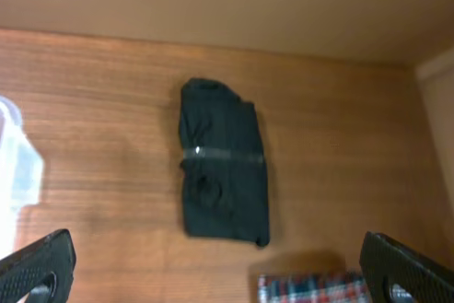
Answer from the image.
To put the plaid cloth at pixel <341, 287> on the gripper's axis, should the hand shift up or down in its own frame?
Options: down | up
down
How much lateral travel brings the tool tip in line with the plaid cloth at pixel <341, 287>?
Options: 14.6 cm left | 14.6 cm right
14.6 cm right
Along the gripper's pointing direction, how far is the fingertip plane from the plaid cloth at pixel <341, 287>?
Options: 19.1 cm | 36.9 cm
19.1 cm
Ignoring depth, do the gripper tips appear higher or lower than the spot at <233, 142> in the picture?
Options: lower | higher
lower
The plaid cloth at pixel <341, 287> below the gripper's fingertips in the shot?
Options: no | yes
yes
